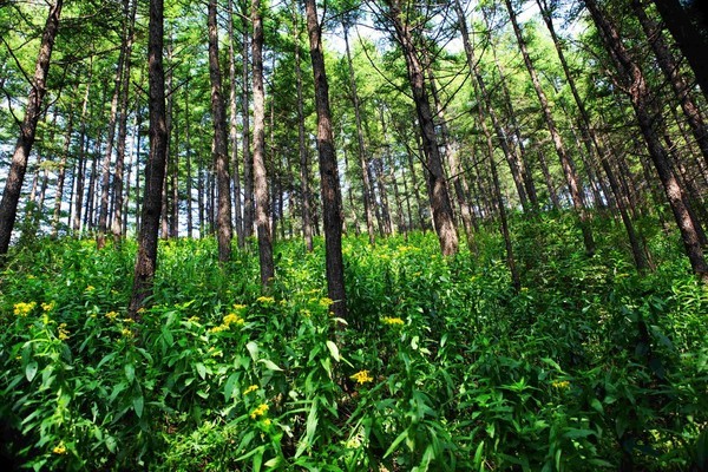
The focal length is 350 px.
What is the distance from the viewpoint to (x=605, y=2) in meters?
8.52

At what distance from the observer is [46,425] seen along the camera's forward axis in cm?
253

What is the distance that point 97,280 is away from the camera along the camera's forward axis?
229 inches

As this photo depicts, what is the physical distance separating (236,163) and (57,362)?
1323 cm

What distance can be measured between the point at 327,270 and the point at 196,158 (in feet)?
106

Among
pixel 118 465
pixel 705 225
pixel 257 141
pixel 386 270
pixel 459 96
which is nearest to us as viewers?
pixel 118 465

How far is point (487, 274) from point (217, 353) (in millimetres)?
4915

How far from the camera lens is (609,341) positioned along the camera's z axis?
372 cm

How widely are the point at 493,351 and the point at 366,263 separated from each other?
530 centimetres

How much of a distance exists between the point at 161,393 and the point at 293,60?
58.8ft

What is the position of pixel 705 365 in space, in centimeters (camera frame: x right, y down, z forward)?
(284, 105, 283)

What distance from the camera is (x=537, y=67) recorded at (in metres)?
20.5

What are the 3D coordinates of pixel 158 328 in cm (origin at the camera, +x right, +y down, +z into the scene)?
(-208, 99, 373)

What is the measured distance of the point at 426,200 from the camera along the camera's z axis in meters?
39.4

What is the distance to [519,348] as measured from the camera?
11.3ft

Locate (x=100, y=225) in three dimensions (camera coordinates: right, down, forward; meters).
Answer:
(-9.82, -0.39, 13.57)

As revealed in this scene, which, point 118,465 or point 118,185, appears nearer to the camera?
point 118,465

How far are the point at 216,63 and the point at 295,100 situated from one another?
9.26m

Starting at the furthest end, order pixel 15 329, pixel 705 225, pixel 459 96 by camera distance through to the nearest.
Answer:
pixel 459 96
pixel 705 225
pixel 15 329

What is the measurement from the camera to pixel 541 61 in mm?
21125

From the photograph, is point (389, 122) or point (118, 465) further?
point (389, 122)

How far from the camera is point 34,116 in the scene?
740cm
